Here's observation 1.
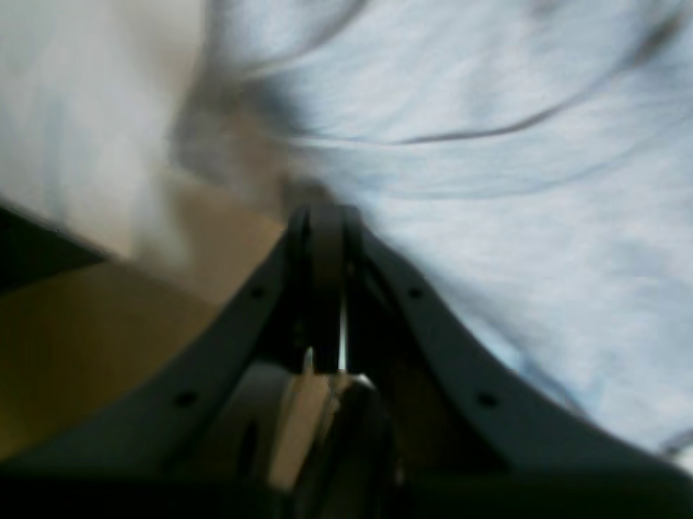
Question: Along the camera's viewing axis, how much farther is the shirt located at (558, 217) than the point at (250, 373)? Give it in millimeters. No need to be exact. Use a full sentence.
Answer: The camera's distance to the shirt located at (558, 217) is greater than its distance to the point at (250, 373) by 87 millimetres.

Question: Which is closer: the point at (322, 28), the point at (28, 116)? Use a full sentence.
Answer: Between the point at (322, 28) and the point at (28, 116), the one that comes first in depth is the point at (322, 28).

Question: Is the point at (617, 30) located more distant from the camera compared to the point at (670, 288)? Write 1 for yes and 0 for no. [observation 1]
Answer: 0

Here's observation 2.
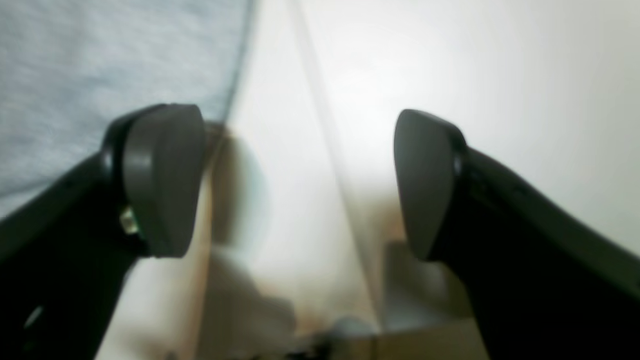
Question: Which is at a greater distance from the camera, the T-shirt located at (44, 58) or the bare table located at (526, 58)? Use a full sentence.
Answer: Measured from the camera, the farther of the T-shirt located at (44, 58) and the bare table located at (526, 58) is the T-shirt.

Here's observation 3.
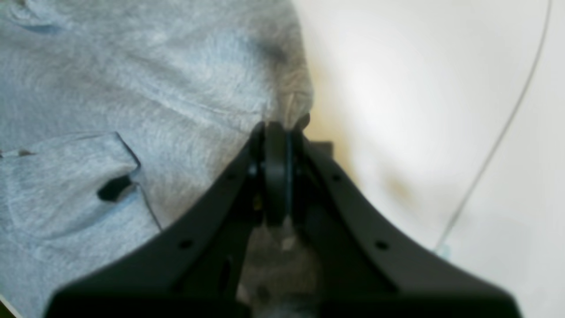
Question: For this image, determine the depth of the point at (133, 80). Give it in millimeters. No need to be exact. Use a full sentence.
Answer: The camera sees the point at (133, 80) at a depth of 145 millimetres.

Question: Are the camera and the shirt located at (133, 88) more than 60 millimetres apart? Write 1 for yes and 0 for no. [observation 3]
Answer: 1

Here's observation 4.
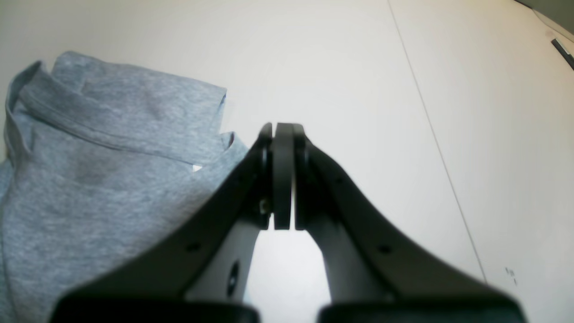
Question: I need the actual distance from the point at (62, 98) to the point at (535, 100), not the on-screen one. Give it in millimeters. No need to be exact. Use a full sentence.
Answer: Between the point at (62, 98) and the point at (535, 100), the distance is 660 millimetres.

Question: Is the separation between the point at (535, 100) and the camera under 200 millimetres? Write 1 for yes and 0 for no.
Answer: 0

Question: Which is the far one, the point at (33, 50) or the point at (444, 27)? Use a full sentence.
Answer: Checking the point at (33, 50) against the point at (444, 27), the farther from the camera turns out to be the point at (444, 27).

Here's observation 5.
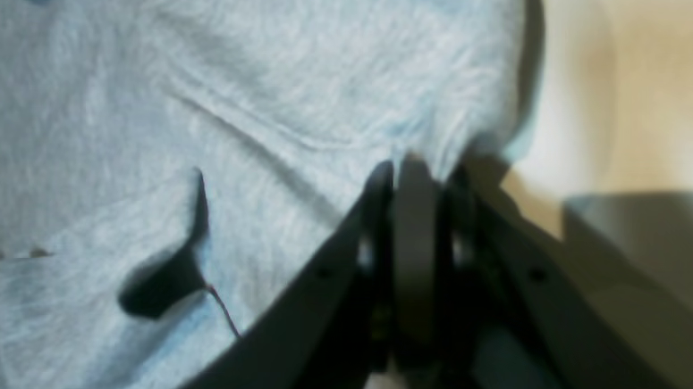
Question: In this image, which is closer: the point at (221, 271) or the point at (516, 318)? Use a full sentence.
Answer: In the comparison between the point at (221, 271) and the point at (516, 318), the closer to the camera is the point at (516, 318).

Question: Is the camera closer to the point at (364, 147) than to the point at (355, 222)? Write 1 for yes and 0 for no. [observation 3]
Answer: 0

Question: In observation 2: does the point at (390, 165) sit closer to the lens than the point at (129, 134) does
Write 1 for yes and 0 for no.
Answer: 0

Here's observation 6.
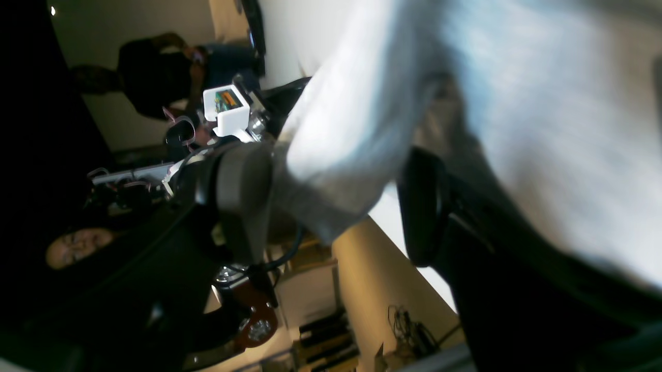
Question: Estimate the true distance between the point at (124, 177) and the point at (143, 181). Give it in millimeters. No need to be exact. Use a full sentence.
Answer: The distance separating the point at (124, 177) and the point at (143, 181) is roughly 53 millimetres.

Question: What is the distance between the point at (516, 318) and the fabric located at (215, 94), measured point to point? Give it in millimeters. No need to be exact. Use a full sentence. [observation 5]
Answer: Going straight from the point at (516, 318) to the fabric located at (215, 94) covers 116 millimetres.

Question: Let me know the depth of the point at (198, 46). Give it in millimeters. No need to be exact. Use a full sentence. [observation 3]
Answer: The z-distance from the camera to the point at (198, 46) is 135 millimetres.

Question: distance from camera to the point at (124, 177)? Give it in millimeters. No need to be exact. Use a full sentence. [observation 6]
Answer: The estimated depth of the point at (124, 177) from the camera is 828 millimetres.

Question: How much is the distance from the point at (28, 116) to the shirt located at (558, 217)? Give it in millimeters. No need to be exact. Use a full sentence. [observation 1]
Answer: A string stretched from the point at (28, 116) to the shirt located at (558, 217) would measure 268 millimetres.

